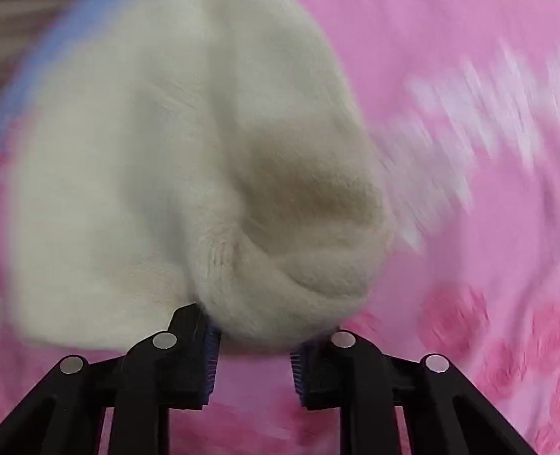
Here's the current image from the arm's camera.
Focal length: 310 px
Operator: Find the distance between point (364, 6) and the camera. Measure in meters. No need to be exact. Digits only.
Robot: 0.19
Operator: depth of point (510, 302)
Measure in meters. No need to be exact. Digits only.
Robot: 0.14
Operator: Depth to point (376, 48), please. Measure in meters. No need to be exact. Digits only.
Robot: 0.18
